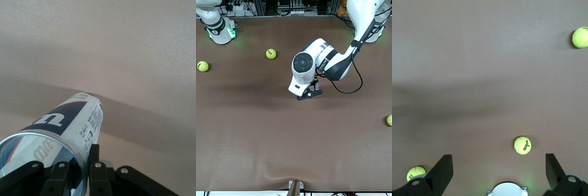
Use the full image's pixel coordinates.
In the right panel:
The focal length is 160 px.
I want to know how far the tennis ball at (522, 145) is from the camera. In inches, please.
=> approx. 24.3 inches
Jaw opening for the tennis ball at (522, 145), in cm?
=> approx. 7.0 centimeters
